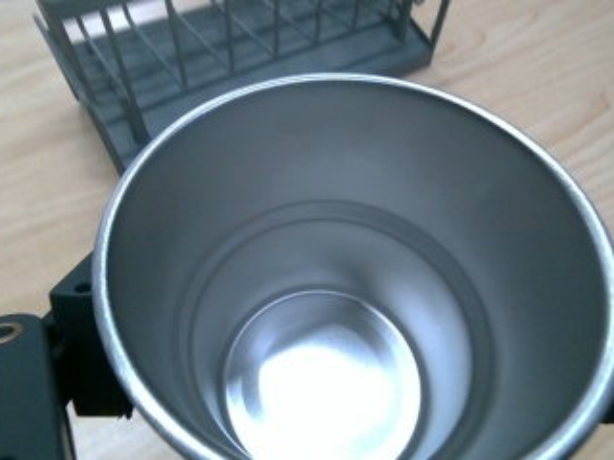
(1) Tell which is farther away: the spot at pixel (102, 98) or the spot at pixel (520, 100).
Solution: the spot at pixel (520, 100)
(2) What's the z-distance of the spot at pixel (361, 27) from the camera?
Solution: 0.285 metres
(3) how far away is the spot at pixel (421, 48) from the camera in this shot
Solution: 0.292 metres
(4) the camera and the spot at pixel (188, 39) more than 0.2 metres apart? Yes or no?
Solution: yes
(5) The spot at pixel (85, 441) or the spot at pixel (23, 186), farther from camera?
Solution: the spot at pixel (23, 186)
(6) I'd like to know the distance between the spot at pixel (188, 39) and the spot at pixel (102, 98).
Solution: 0.071 metres
